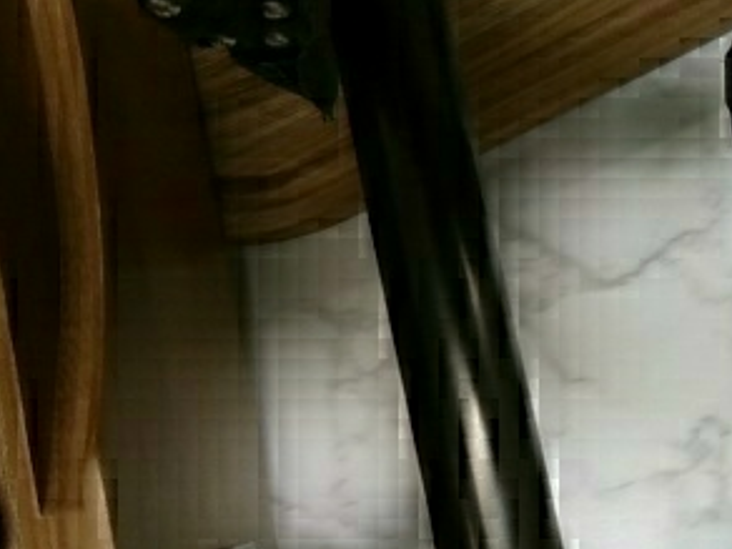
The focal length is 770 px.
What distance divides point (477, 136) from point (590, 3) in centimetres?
4.4

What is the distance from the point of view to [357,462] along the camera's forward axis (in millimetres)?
211

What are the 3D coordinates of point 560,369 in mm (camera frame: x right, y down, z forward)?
(53, 26, 208)

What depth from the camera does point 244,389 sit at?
0.673 ft

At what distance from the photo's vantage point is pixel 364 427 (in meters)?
0.211

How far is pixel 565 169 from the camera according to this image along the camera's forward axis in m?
0.211

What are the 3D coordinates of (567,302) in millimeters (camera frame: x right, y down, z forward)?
(55, 7, 209)

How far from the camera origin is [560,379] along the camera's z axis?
0.208 m

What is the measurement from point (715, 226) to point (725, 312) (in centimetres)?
2.3

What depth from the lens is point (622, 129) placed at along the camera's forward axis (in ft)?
0.693

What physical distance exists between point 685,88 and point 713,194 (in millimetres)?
30

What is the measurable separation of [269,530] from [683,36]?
17.0 centimetres

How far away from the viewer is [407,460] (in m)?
0.210

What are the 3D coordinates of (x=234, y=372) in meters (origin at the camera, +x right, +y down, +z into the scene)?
(-0.034, 0.025, 0.200)

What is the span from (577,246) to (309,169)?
0.076 meters

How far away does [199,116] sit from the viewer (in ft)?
0.667

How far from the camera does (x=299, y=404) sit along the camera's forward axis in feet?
0.697

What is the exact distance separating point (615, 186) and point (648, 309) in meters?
0.034
